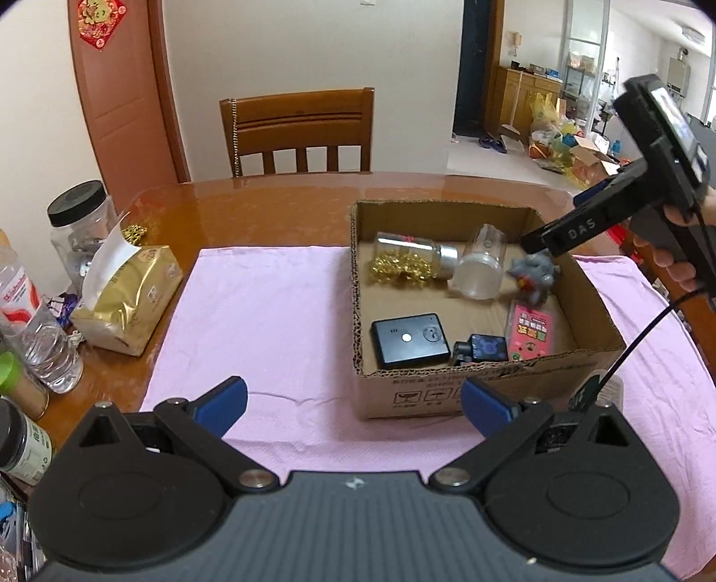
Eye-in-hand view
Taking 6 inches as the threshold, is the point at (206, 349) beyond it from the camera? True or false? True
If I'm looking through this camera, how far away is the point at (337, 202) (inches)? 20.8 inches
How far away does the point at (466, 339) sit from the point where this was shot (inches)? 12.5 inches
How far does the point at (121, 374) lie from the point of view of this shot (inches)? 11.6 inches
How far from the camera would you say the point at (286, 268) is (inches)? 16.1 inches
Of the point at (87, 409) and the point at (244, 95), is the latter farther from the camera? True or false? True
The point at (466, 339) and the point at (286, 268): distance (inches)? 9.1 inches
